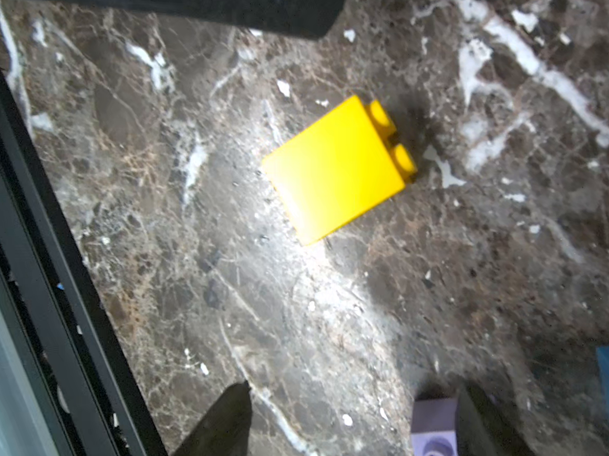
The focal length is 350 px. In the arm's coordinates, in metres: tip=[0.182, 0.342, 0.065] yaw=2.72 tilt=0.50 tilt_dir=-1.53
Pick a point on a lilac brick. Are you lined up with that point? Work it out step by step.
Lilac brick: pixel (433, 420)
Going straight down, the gripper lands at: (378, 326)
Gap right in the picture: about 0.023 m
Gap up in the picture: about -0.027 m
Picture right, in the arm's axes = (cos(yaw), sin(yaw)) = (cos(2.72), sin(2.72)) = (-0.912, 0.409)
Picture up, in the arm's axes = (-sin(yaw), cos(yaw)) = (-0.409, -0.912)
Move = gap right * picture right + gap up * picture up = 0.023 * (-0.912, 0.409) + (-0.027) * (-0.409, -0.912) = (-0.010, 0.034) m
Goal = tip + move = (0.182, 0.342) + (-0.010, 0.034) = (0.172, 0.376) m
Distance to move = sqrt((-0.010)^2 + 0.034^2) = 0.035 m
Lined up (within 0.02 m)? 0.035 >= 0.02, so no
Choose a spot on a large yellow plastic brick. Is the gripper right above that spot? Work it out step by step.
Large yellow plastic brick: pixel (338, 169)
Going straight down, the gripper lands at: (378, 326)
Gap right in the picture: about -0.008 m
Gap up in the picture: about 0.059 m
Picture right, in the arm's axes = (cos(yaw), sin(yaw)) = (cos(2.72), sin(2.72)) = (-0.912, 0.409)
Picture up, in the arm's axes = (-sin(yaw), cos(yaw)) = (-0.409, -0.912)
Move = gap right * picture right + gap up * picture up = -0.008 * (-0.912, 0.409) + 0.059 * (-0.409, -0.912) = (-0.017, -0.057) m
Goal = tip + move = (0.182, 0.342) + (-0.017, -0.057) = (0.165, 0.285) m
Distance to move = sqrt((-0.017)^2 + (-0.057)^2) = 0.059 m
Lined up (within 0.02 m)? 0.059 >= 0.02, so no
